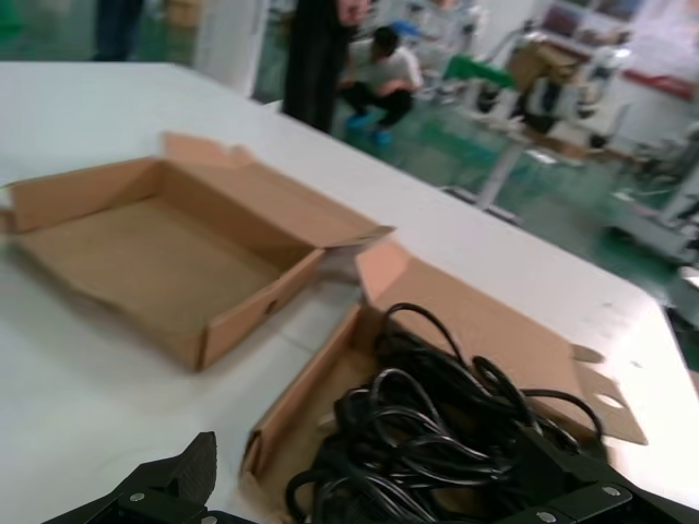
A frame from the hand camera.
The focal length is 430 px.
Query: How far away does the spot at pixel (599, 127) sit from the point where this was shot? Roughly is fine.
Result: approximately 152 centimetres
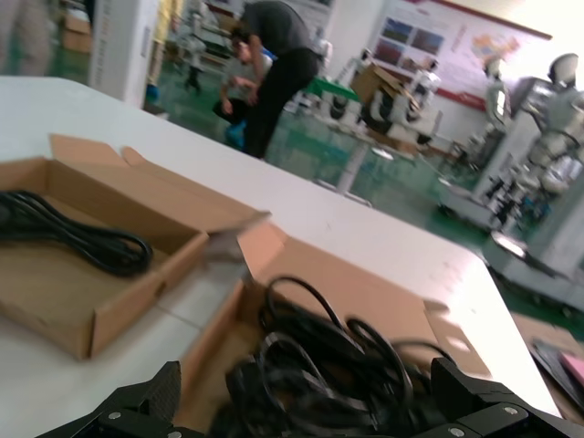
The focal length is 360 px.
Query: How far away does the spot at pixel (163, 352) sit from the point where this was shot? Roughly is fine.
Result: approximately 33 centimetres
